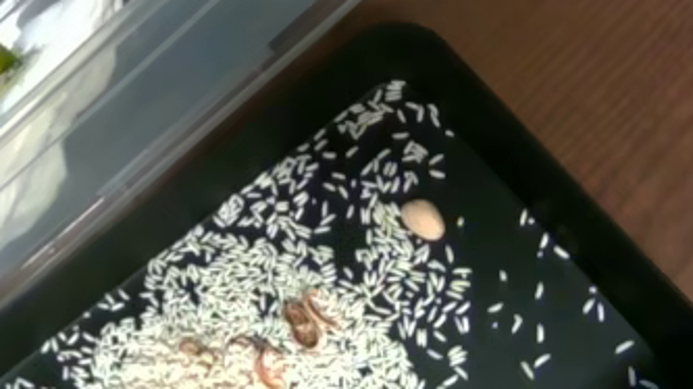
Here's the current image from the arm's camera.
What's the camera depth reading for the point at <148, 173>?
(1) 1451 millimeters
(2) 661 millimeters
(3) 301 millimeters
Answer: 3
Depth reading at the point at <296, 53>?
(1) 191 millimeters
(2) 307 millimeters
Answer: 2
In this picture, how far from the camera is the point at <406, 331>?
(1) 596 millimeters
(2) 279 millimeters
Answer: 2
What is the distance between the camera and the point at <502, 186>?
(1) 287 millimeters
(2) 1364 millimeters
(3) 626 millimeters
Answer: 1
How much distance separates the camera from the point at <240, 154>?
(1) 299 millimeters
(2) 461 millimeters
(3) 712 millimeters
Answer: 1
